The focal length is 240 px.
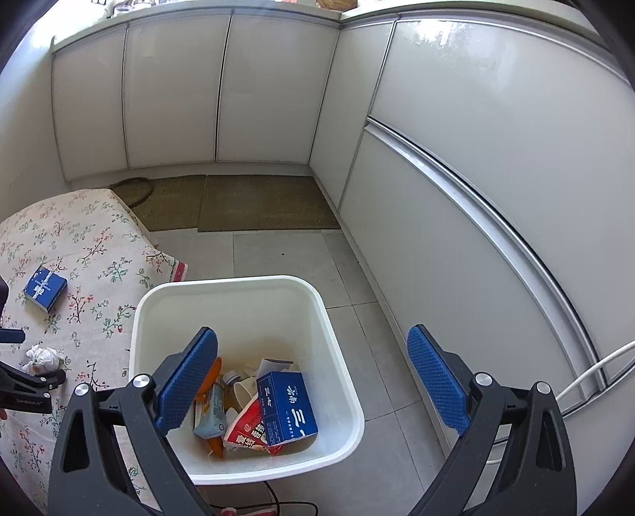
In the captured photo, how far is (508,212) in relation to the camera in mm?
244

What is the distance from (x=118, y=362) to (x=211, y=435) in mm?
204

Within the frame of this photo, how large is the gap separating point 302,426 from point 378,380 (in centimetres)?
27.0

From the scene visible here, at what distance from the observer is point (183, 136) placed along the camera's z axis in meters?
0.762

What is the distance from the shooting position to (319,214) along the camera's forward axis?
0.894m

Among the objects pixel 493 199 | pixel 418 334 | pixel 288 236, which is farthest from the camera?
pixel 288 236

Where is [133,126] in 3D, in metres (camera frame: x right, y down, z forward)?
(-0.691, -0.527, 0.642)

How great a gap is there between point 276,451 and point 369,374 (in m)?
0.277

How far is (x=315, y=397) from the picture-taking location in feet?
0.972

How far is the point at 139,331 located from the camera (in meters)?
0.207

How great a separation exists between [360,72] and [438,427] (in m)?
0.903

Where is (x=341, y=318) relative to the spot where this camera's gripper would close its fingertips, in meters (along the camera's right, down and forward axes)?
(0.071, 0.101, 0.465)

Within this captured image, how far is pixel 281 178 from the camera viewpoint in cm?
103.1

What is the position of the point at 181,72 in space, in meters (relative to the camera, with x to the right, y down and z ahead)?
(-0.464, -0.672, 0.570)

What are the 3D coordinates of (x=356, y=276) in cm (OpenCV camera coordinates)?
(12.6, 3.9, 71.0)

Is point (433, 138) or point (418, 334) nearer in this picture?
point (418, 334)

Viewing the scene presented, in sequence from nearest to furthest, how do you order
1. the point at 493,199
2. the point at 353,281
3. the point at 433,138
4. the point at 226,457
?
the point at 493,199 → the point at 226,457 → the point at 433,138 → the point at 353,281

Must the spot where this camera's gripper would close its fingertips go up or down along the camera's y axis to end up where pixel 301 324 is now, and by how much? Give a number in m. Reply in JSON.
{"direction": "down", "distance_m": 0.047}

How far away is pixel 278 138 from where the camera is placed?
0.891 m

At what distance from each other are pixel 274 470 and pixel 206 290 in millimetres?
210

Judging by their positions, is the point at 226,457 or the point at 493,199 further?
the point at 226,457

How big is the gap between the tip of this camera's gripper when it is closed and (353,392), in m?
0.132

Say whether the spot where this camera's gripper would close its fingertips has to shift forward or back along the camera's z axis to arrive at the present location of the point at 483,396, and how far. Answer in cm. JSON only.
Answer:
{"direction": "back", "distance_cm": 7.6}

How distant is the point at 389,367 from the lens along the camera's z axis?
518mm

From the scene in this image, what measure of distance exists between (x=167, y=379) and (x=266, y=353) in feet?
1.141

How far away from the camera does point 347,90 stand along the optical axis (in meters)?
0.623

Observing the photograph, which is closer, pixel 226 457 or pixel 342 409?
pixel 342 409
